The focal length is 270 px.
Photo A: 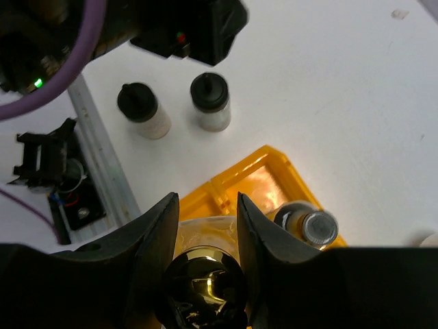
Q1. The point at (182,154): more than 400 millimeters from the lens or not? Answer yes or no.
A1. yes

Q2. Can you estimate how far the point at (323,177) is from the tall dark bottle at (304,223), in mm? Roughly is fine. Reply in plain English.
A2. Straight line: 281 millimeters.

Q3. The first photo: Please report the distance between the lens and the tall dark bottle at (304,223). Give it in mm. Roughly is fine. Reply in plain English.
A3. Roughly 233 millimeters from the viewpoint.

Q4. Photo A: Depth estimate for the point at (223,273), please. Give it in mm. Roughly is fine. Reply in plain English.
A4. It's about 102 millimeters away.

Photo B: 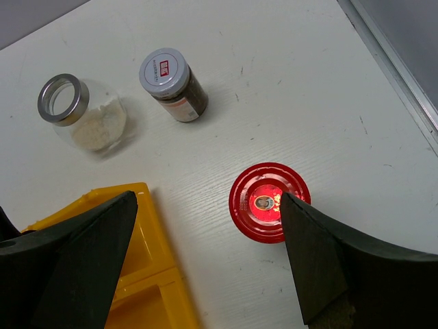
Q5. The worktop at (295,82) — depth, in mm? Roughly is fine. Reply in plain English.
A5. The depth is 376 millimeters.

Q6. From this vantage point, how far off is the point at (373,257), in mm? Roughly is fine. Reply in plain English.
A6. Looks like 63 millimeters.

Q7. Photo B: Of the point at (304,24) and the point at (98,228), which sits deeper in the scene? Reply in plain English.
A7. The point at (304,24) is the more distant one.

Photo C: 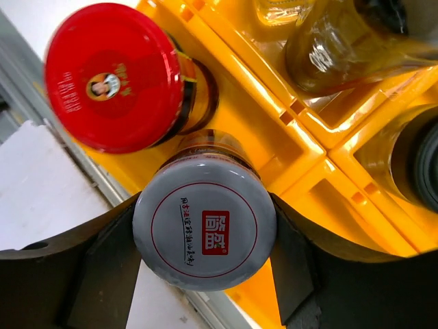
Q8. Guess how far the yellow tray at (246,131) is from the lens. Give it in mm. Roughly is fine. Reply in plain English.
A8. Around 244 millimeters.

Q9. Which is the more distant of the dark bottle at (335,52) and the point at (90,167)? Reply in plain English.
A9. The point at (90,167) is farther.

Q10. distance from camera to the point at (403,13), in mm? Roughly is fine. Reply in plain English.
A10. Estimated at 82 millimeters.

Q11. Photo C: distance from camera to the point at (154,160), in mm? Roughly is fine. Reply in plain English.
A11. 219 millimeters from the camera.

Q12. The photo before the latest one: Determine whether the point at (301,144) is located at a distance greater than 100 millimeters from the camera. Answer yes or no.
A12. yes

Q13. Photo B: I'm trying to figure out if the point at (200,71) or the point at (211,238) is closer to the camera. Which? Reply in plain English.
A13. The point at (211,238) is closer.

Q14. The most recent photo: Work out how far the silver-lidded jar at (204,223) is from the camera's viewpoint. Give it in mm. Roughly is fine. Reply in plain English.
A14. Somewhere near 107 millimeters.

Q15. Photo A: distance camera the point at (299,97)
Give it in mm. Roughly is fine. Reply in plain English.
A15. I'd estimate 525 millimeters.

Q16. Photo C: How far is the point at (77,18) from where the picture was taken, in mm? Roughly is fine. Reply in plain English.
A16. Its depth is about 112 millimeters.

